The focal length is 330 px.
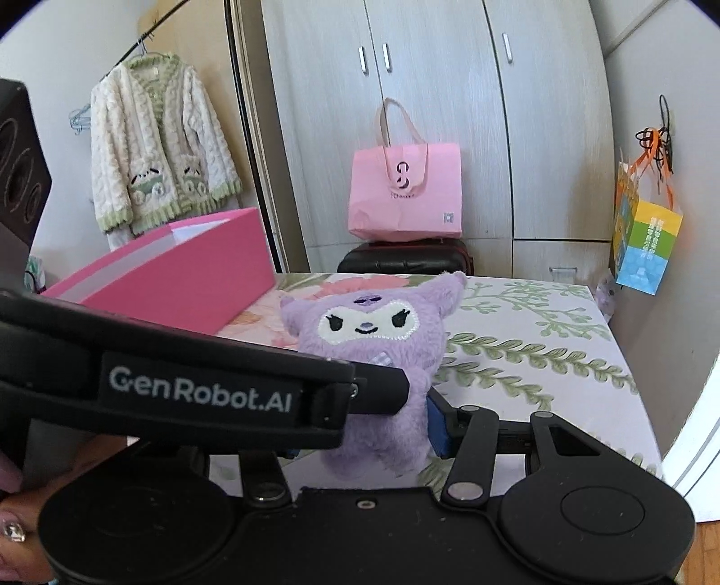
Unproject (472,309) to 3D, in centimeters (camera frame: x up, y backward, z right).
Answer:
(0.9, -32.0, 10.6)

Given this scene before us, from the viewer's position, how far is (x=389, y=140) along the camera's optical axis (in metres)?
0.90

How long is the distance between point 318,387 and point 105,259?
0.48 meters

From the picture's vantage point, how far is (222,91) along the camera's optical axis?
3.313 ft

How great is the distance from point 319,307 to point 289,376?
106 mm

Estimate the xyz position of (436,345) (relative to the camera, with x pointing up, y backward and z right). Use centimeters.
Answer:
(-1.2, -14.9, 3.2)

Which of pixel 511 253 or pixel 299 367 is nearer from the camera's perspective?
pixel 299 367

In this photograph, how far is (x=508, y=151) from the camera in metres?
0.81

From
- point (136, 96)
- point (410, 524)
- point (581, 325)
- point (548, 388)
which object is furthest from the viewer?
point (136, 96)

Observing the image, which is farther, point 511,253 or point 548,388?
point 511,253

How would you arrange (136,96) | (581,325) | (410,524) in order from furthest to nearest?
(136,96) → (581,325) → (410,524)

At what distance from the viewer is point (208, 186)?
105.9cm

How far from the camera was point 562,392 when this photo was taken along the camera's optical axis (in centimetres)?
20.2

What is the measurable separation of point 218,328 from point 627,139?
1.07 metres

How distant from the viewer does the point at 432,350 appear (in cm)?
14.7

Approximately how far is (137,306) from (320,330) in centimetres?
20.7

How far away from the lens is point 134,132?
0.77 meters

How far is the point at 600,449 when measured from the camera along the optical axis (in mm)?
62

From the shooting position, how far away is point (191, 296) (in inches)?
12.27

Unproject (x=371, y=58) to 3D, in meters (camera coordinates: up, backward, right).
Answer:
(0.768, -0.771, 0.019)

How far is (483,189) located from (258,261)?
2.457ft

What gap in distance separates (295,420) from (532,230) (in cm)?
103.2

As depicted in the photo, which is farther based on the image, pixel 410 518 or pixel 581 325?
pixel 581 325
